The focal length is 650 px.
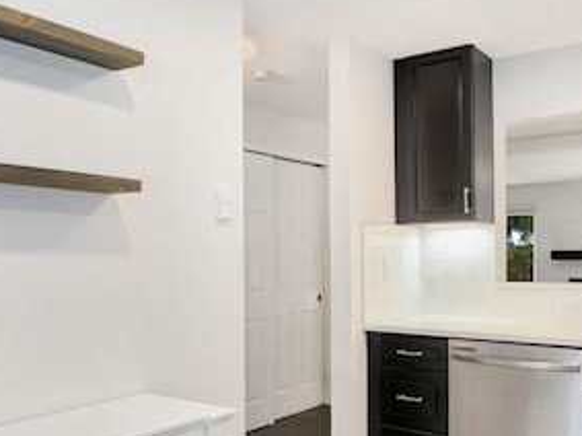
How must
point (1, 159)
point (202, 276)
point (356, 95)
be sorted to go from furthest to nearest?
point (356, 95) > point (202, 276) > point (1, 159)

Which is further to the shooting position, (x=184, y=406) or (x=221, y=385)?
(x=221, y=385)

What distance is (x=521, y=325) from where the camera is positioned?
3.61m

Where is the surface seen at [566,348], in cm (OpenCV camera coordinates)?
(130, 62, 306)

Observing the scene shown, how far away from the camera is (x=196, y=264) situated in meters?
2.52

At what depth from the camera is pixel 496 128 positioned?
155 inches

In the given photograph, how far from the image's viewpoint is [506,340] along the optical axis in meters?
3.22

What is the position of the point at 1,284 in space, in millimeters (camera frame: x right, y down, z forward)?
(-842, 195, 1863)

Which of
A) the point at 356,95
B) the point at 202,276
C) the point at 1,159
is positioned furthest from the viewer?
the point at 356,95

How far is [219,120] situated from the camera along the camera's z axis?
2648 mm

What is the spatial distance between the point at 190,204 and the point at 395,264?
5.95 feet

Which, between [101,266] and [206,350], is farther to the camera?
[206,350]

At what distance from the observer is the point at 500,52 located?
3808 millimetres

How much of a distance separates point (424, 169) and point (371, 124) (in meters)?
0.43

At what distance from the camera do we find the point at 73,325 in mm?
2057

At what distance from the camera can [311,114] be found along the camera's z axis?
212 inches

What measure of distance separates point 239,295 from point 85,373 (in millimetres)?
801

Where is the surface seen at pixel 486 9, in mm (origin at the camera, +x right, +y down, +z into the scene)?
(933, -998, 3122)

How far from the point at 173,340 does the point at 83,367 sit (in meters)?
0.40

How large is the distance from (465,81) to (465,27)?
38 centimetres

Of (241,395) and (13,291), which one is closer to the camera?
(13,291)

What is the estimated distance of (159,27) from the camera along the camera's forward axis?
7.92ft

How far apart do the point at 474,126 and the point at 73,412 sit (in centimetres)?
267
